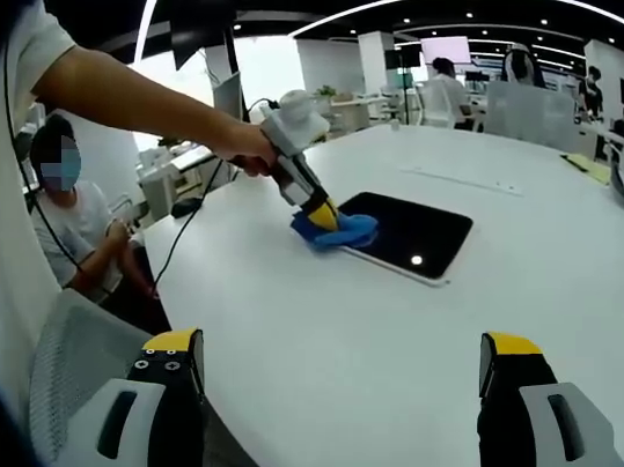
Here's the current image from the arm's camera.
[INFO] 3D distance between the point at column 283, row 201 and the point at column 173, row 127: 12.4 inches.
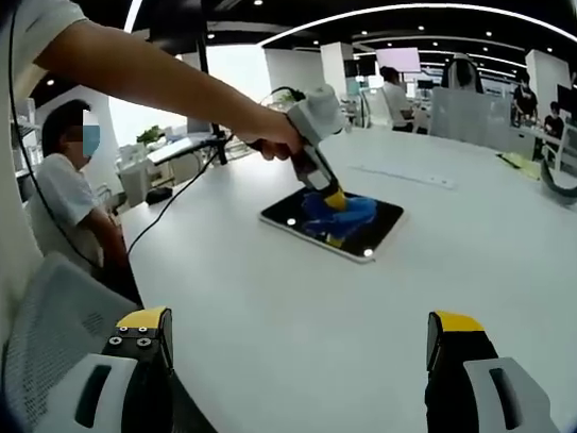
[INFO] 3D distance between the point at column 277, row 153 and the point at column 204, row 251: 7.9 inches.
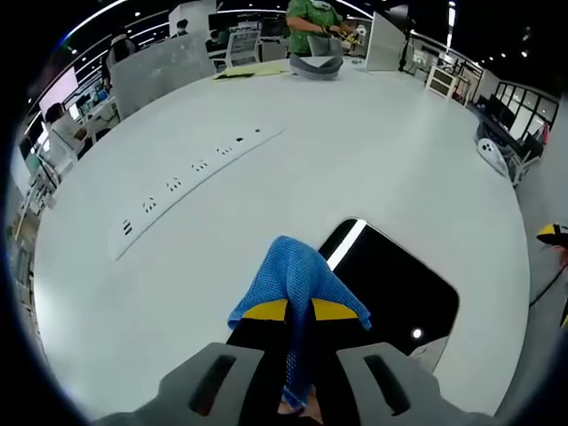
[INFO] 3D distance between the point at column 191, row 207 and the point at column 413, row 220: 9.8 inches.
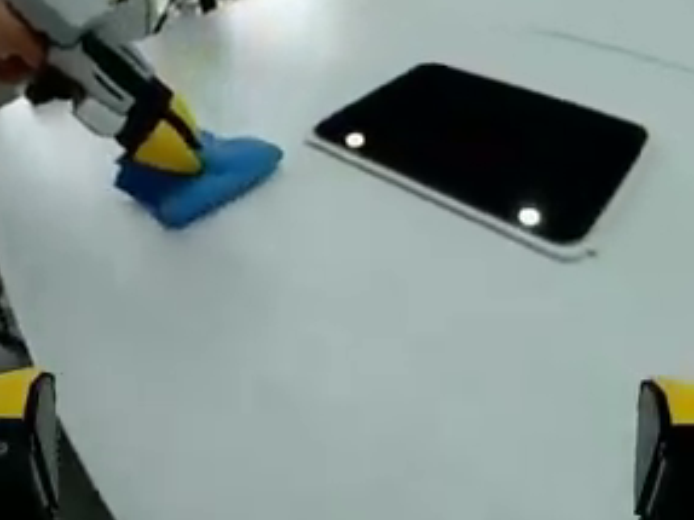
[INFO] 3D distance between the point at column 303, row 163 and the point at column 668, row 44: 17.0 inches.
